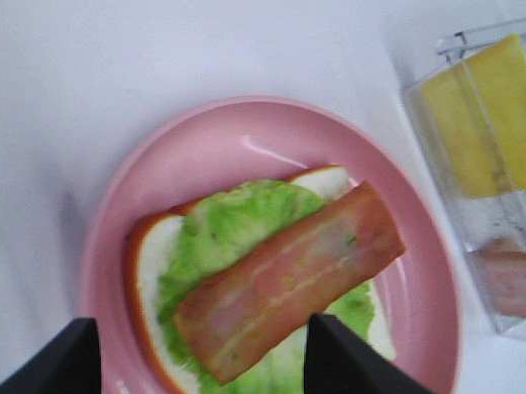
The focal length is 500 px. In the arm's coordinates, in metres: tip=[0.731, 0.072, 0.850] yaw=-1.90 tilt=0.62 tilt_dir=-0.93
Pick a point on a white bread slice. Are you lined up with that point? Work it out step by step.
White bread slice: pixel (152, 239)
Where the gripper would land if lowered vertically: (101, 321)
Gap right in the image ≈ 0.019 m
Gap up in the image ≈ 0.037 m
Image right, in the arm's axes = (cos(yaw), sin(yaw)) = (cos(-1.90), sin(-1.90)) = (-0.323, -0.946)
Image up, in the arm's axes = (-sin(yaw), cos(yaw)) = (0.946, -0.323)
Move = gap right × image right + gap up × image up = 0.019 × (-0.323, -0.946) + 0.037 × (0.946, -0.323) = (0.029, -0.030) m
New position = tip + move = (0.731, 0.072) + (0.029, -0.030) = (0.760, 0.042) m
Length of the move = √(0.029² + (-0.030)²) = 0.042 m
Lined up (within 0.02 m)? 0.042 ≥ 0.02, so no
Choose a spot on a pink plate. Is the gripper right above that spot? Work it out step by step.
Pink plate: pixel (228, 141)
Where the gripper would land if lowered vertically: (101, 321)
Gap right in the image ≈ 0.064 m
Gap up in the image ≈ 0.092 m
Image right, in the arm's axes = (cos(yaw), sin(yaw)) = (cos(-1.90), sin(-1.90)) = (-0.323, -0.946)
Image up, in the arm's axes = (-sin(yaw), cos(yaw)) = (0.946, -0.323)
Move = gap right × image right + gap up × image up = 0.064 × (-0.323, -0.946) + 0.092 × (0.946, -0.323) = (0.066, -0.090) m
New position = tip + move = (0.731, 0.072) + (0.066, -0.090) = (0.797, -0.018) m
Length of the move = √(0.066² + (-0.090)²) = 0.112 m
Lined up (within 0.02 m)? 0.112 ≥ 0.02, so no
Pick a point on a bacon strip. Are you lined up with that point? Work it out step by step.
Bacon strip: pixel (244, 308)
Where the gripper would land if lowered vertically: (101, 321)
Gap right in the image ≈ 0.059 m
Gap up in the image ≈ 0.006 m
Image right, in the arm's axes = (cos(yaw), sin(yaw)) = (cos(-1.90), sin(-1.90)) = (-0.323, -0.946)
Image up, in the arm's axes = (-sin(yaw), cos(yaw)) = (0.946, -0.323)
Move = gap right × image right + gap up × image up = 0.059 × (-0.323, -0.946) + 0.006 × (0.946, -0.323) = (-0.013, -0.058) m
New position = tip + move = (0.731, 0.072) + (-0.013, -0.058) = (0.718, 0.014) m
Length of the move = √((-0.013)² + (-0.058)²) = 0.059 m
Lined up (within 0.02 m)? 0.059 ≥ 0.02, so no
